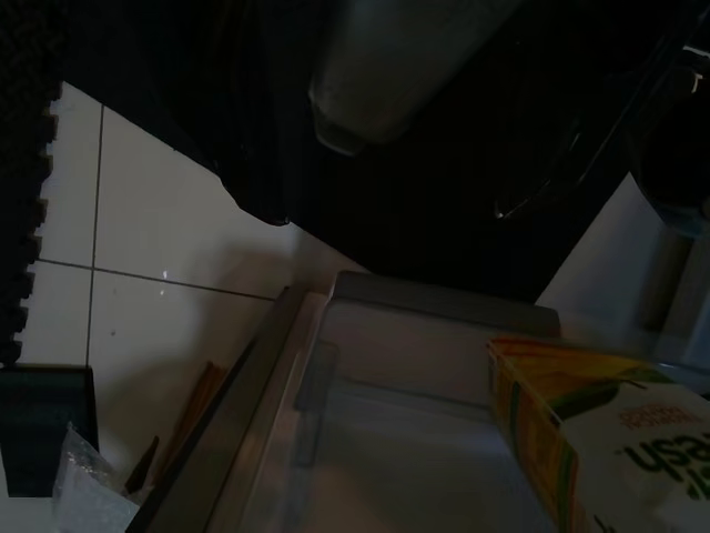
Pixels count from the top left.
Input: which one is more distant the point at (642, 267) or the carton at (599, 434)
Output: The point at (642, 267).
